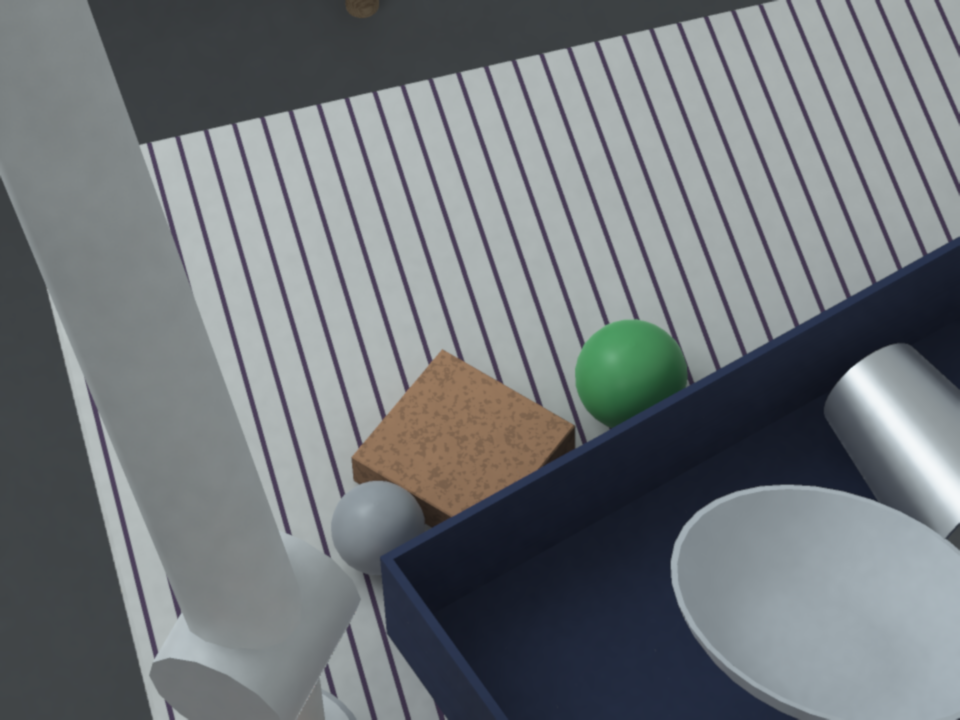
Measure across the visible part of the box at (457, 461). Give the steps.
Actual span ≈ 8.1 cm
Endpoints: (424, 517), (503, 384)
Span in pixels = √((503 − 424)² + (517 − 384)²) = 155 px
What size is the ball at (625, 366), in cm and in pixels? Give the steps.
Actual span ≈ 5.5 cm
Endpoints: (578, 393), (674, 340)
Span in pixels = √((674 − 578)² + (393 − 340)²) = 110 px
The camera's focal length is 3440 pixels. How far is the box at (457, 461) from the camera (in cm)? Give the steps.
Depth = focal length × actual span ÷ span in pixels = 3440 × 8.1 ÷ 155 = 179.8 cm
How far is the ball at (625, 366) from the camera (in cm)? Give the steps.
Depth = focal length × actual span ÷ span in pixels = 3440 × 5.5 ÷ 110 = 172.0 cm
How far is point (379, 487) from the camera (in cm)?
168.2
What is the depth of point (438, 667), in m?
1.63
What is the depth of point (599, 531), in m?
1.71
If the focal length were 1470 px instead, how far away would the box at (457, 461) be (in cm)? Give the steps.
Depth = focal length × actual span ÷ span in pixels = 1470 × 8.1 ÷ 155 = 76.8 cm
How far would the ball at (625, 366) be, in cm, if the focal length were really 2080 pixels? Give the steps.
Depth = focal length × actual span ÷ span in pixels = 2080 × 5.5 ÷ 110 = 104.0 cm
